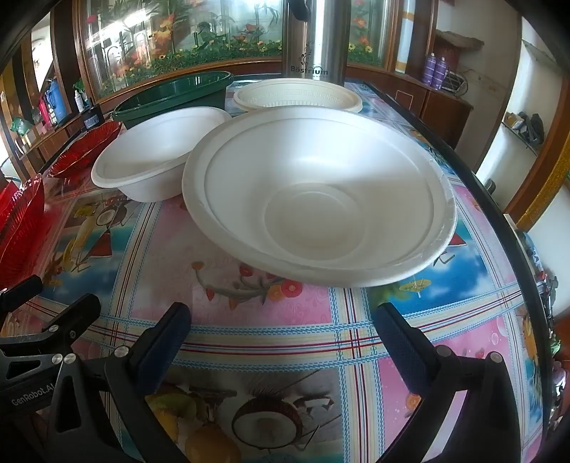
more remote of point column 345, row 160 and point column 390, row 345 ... Point column 345, row 160
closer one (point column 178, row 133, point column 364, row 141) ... Point column 364, row 141
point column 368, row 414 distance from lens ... 8.2 centimetres
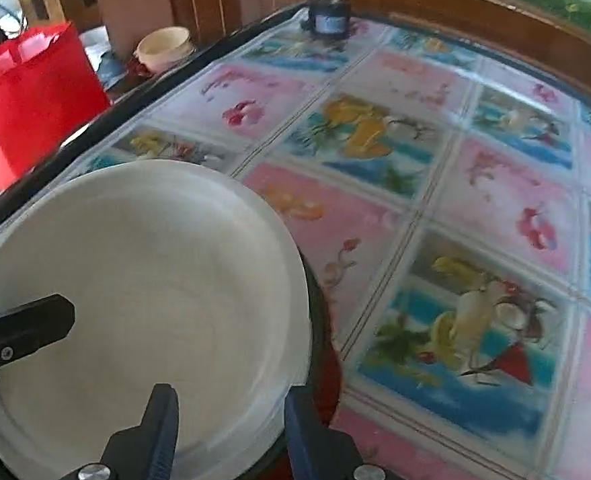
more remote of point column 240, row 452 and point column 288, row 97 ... Point column 288, row 97
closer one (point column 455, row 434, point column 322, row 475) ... Point column 322, row 475
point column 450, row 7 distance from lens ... 104.3 centimetres
